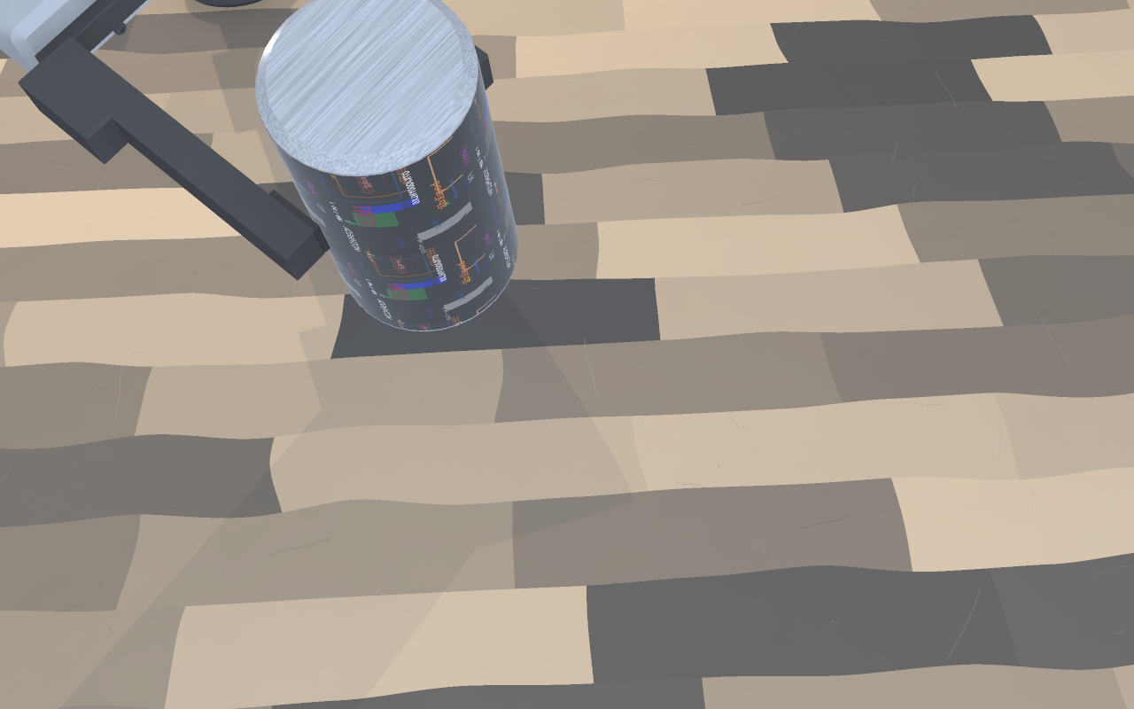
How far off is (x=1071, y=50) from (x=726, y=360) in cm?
35.4

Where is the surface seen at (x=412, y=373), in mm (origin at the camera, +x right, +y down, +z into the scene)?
(-73, 9, 663)

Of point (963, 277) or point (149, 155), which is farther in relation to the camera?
point (963, 277)

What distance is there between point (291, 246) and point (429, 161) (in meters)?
0.068

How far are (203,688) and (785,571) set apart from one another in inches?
9.24

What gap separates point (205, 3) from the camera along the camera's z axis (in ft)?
3.014

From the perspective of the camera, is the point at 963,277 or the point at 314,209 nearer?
the point at 314,209

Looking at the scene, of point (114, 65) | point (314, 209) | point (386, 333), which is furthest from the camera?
point (114, 65)

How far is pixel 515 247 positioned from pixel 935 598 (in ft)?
0.726

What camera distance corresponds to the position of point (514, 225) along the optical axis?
0.503m

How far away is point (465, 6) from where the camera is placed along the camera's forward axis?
2.992 ft

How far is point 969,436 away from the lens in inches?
24.60

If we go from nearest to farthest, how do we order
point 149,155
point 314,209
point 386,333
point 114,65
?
point 314,209
point 149,155
point 386,333
point 114,65

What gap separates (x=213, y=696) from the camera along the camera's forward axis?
537 mm

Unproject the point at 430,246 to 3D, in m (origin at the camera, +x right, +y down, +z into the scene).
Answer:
(-0.043, -0.034, 0.446)

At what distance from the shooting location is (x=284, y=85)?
408mm

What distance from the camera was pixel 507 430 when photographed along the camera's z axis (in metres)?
0.635

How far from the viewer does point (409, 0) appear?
416mm

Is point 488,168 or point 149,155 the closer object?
point 488,168

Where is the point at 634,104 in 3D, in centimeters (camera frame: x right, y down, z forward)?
(4.0, -14.7, 82.4)

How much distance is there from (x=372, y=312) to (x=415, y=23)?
12.5 cm

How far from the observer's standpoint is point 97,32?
1.622ft

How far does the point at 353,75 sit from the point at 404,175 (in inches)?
1.31
